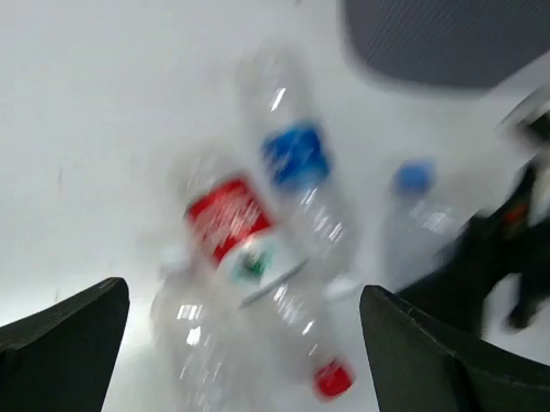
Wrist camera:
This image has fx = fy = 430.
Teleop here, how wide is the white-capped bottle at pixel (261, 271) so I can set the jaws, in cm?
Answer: ~6.7 centimeters
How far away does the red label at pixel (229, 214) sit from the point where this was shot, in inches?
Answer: ~13.4 inches
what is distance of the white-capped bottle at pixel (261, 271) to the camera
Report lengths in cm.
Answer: ~32.7 centimeters
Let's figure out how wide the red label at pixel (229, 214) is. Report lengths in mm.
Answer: ~58 millimeters
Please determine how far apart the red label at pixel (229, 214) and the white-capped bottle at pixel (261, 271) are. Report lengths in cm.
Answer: ~5.2 centimeters
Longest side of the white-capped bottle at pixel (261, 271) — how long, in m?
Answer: ~0.243 meters
